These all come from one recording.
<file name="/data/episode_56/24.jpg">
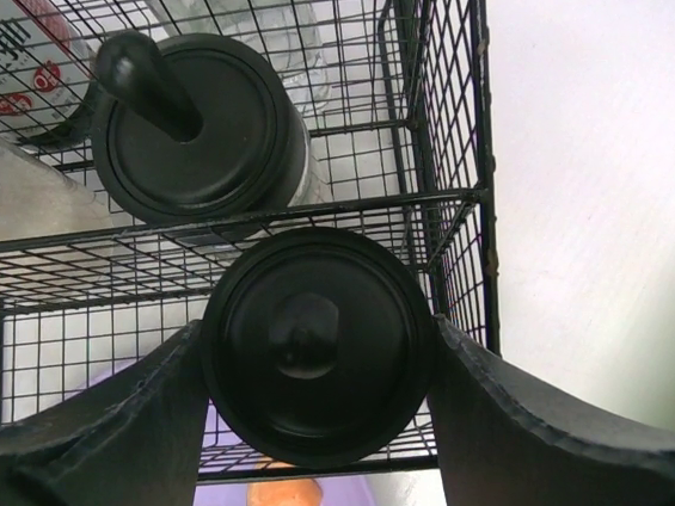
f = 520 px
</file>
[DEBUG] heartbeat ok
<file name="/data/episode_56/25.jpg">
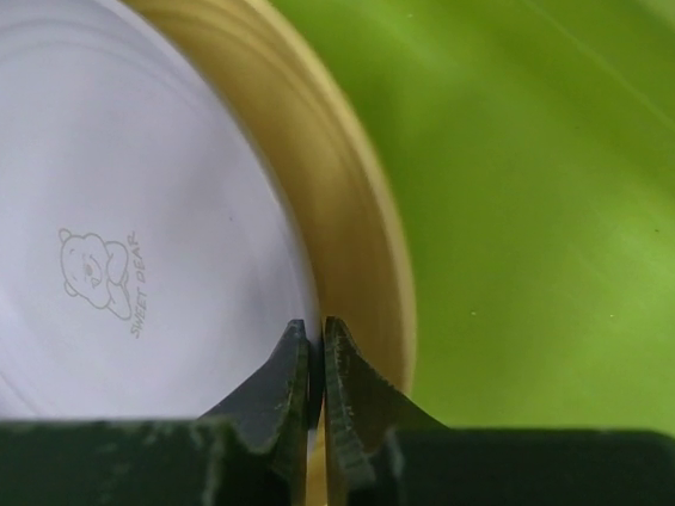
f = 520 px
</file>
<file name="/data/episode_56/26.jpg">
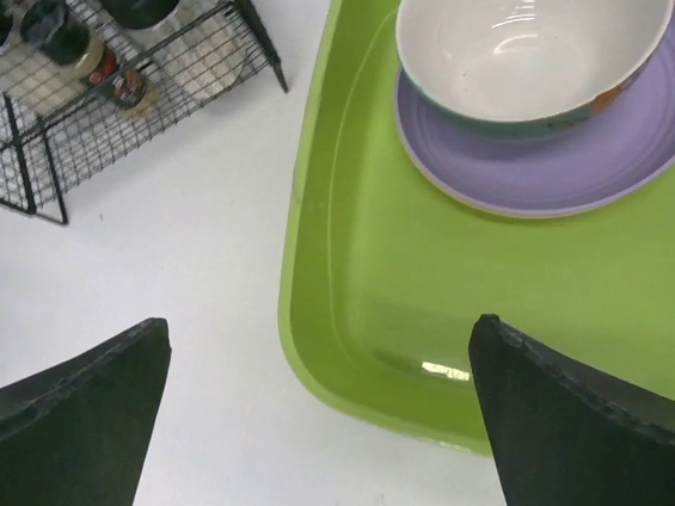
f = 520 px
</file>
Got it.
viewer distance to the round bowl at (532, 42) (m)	0.361
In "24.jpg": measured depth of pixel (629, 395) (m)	0.262
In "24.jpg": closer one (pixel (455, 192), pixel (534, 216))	pixel (455, 192)
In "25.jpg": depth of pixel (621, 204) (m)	0.130
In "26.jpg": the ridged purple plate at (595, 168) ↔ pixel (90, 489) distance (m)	0.342
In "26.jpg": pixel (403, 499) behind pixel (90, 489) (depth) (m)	0.249
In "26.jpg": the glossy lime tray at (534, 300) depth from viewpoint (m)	0.355
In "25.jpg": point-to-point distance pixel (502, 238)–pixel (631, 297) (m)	0.036
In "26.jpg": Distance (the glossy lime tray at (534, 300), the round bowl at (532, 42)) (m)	0.178
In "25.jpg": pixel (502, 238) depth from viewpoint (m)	0.147
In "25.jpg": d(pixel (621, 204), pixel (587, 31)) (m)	0.042
